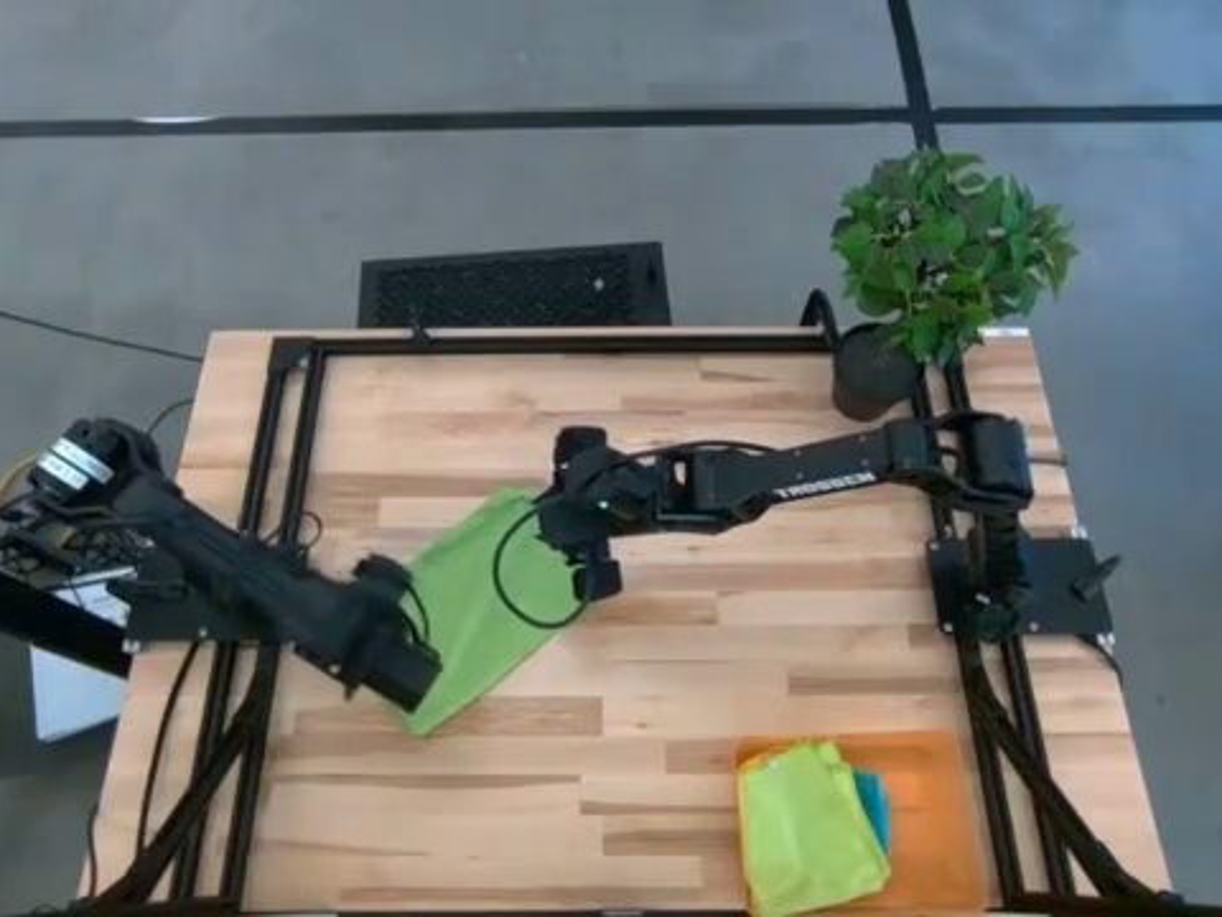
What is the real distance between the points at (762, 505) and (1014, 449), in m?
0.222
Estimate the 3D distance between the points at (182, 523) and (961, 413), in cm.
66.6
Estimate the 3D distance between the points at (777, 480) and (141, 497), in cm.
53.8
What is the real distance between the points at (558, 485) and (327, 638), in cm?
30.3
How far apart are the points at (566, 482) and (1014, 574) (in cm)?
50.1
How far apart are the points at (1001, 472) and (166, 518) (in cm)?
69.2
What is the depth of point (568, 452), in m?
0.882
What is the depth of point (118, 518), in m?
0.641
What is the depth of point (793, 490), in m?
0.742
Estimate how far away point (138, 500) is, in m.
0.646
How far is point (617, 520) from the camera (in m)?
0.845
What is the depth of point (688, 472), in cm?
79.3
